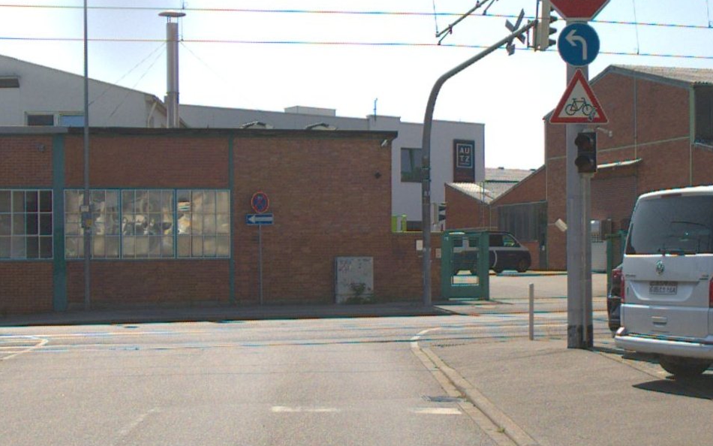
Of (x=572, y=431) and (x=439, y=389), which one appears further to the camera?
(x=439, y=389)

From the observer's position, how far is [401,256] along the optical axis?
124ft

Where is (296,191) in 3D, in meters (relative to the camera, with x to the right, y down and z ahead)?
(-1.83, -0.89, 37.04)

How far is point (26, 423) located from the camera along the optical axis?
36.1 ft

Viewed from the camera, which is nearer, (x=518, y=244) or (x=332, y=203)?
(x=332, y=203)

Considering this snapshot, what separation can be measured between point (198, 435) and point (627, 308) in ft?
16.7

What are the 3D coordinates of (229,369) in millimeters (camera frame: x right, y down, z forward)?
(-1697, 1863, 16143)

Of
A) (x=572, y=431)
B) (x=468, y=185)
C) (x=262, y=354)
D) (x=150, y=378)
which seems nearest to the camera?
(x=572, y=431)

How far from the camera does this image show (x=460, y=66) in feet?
109

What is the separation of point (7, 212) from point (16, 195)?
531mm

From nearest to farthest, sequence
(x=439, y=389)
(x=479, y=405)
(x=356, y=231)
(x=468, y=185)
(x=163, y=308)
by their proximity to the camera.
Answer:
(x=479, y=405), (x=439, y=389), (x=163, y=308), (x=356, y=231), (x=468, y=185)

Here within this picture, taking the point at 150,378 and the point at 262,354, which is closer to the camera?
the point at 150,378

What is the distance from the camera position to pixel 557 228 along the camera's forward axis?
194ft

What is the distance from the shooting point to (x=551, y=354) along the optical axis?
1645 centimetres

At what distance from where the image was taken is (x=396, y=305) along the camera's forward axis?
36.1 meters

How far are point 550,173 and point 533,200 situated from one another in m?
2.05

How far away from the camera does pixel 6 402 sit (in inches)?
501

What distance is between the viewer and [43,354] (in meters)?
19.4

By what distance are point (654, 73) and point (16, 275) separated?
28803 mm

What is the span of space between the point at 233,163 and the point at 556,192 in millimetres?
26247

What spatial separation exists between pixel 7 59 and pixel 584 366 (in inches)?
1626

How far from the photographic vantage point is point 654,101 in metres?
51.3

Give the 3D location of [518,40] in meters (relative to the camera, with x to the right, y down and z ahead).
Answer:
(4.04, -4.32, 30.18)
